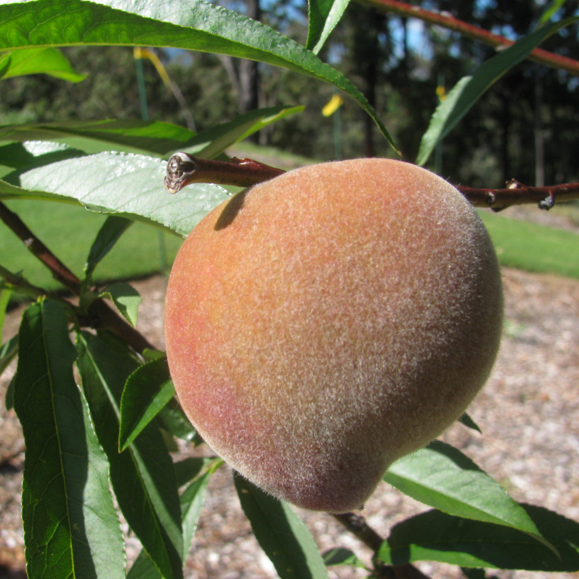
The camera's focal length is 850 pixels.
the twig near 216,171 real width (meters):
0.004
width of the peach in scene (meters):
0.065
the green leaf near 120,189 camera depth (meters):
0.186
